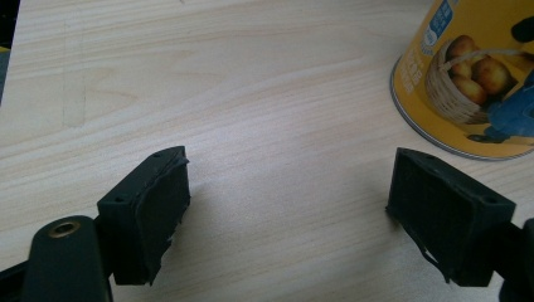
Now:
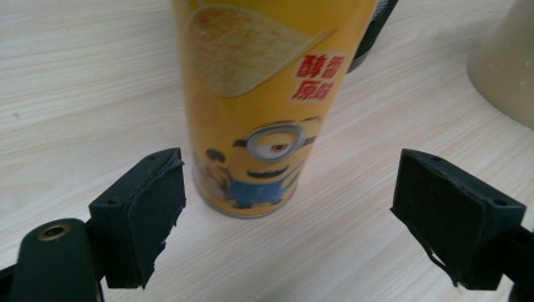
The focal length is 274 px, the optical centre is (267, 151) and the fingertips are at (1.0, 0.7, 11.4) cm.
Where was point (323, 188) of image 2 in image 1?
out of view
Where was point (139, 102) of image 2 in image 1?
[312, 0]
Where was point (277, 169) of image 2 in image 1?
out of view
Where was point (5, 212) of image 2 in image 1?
[178, 98]
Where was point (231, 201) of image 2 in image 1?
[475, 127]
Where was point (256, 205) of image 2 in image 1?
[506, 140]
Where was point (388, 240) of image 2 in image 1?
out of view
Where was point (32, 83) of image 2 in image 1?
out of view
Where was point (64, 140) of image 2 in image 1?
[233, 32]
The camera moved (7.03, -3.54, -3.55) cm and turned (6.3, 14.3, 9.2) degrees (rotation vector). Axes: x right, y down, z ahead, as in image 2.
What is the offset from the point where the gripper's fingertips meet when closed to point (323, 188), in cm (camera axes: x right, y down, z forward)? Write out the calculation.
Match in image 1: out of view, so can't triangulate
Estimated depth ≈ 18.6 cm
Right of the camera = (x − centre x) × depth / focal length = (323 − 267) × 18.6 / 274 = 3.8 cm
Down from the camera = (y − centre y) × depth / focal length = (188 − 151) × 18.6 / 274 = 2.5 cm
From the fingertips = (right, down, depth) − fingertips = (3.8, 2.5, 18.6) − (1.0, 0.7, 11.4) = (2.8, 1.8, 7.2) cm
Between the fingers? no
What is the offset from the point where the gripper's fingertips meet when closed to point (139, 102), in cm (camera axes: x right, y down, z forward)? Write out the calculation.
Match in image 1: (312, 0)
Lens distortion: small
With the camera's turn undone = (312, 0) rotated by (-6.3, -14.3, -9.2) degrees = (222, 37)
Parallax in x = 222 − 139 = 83 px
Pixels from centre = 222 − 267 = -45 px
Depth = (focal length × move right − pixels from centre × move ahead) / parallax = (274 × 7.03 − (-45) × (-3.55)) / 83 = (1926.22 − 159.75) / 83 = 1766.47 / 83 = 21.3 cm
Right of the camera = (x − centre x) × depth / focal length = (139 − 267) × 21.3 / 274 = -10.0 cm
Down from the camera = (y − centre y) × depth / focal length = (102 − 151) × 21.3 / 274 = -3.8 cm
From the fingertips = (right, down, depth) − fingertips = (-10.0, -3.8, 21.3) − (1.0, 0.7, 11.4) = (-11.0, -4.5, 9.9) cm
Between the fingers? no
